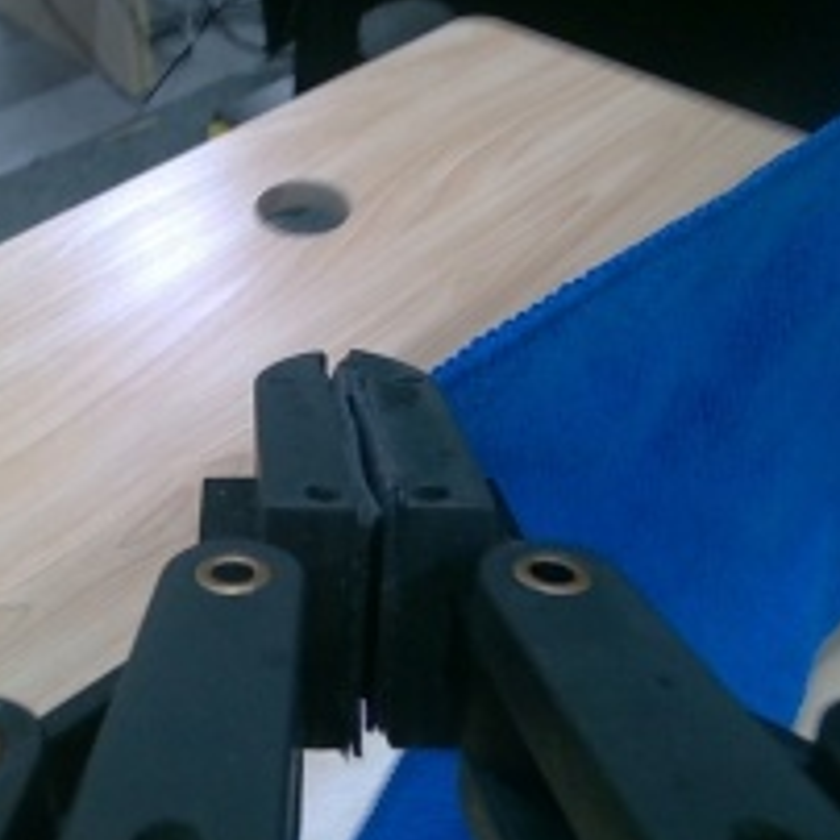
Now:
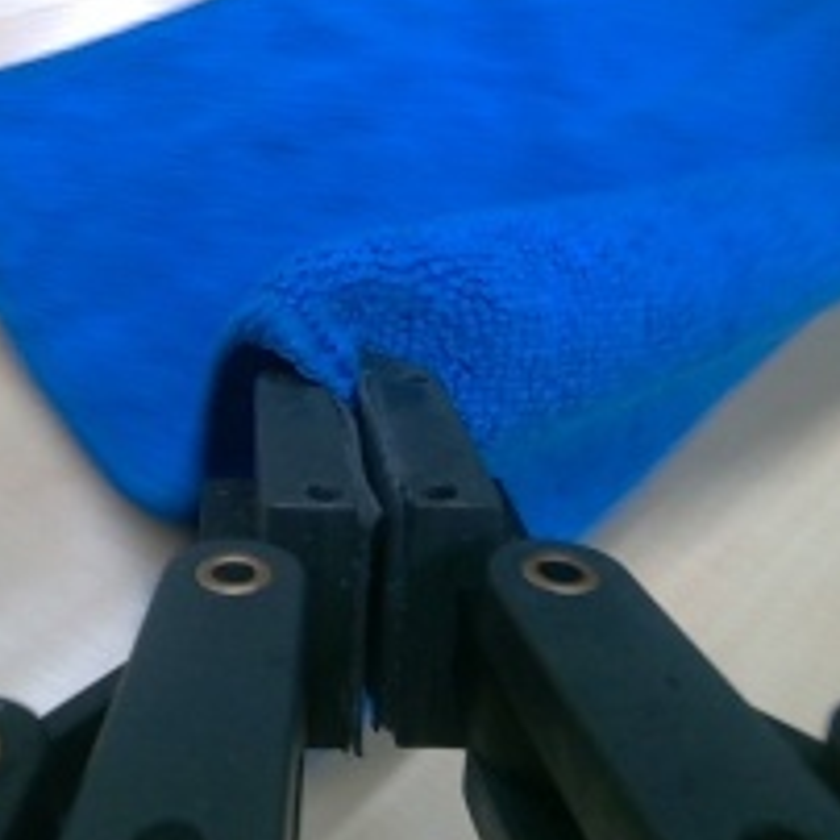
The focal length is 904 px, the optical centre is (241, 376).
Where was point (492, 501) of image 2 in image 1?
on the gripper
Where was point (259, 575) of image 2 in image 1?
on the gripper
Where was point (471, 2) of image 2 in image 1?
hidden
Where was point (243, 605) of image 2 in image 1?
on the gripper
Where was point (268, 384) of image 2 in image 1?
on the gripper
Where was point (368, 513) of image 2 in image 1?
on the gripper
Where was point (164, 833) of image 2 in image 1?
on the gripper
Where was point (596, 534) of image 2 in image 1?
out of view
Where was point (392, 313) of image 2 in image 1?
out of view
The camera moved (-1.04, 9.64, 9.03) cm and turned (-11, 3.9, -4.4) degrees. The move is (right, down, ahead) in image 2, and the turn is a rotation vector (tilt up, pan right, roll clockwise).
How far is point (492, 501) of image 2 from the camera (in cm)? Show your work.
In image 1: it moves with the camera, so can't triangulate
Depth ≈ 7.9 cm
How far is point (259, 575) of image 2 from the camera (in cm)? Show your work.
In image 1: it moves with the camera, so can't triangulate
Depth ≈ 7.3 cm
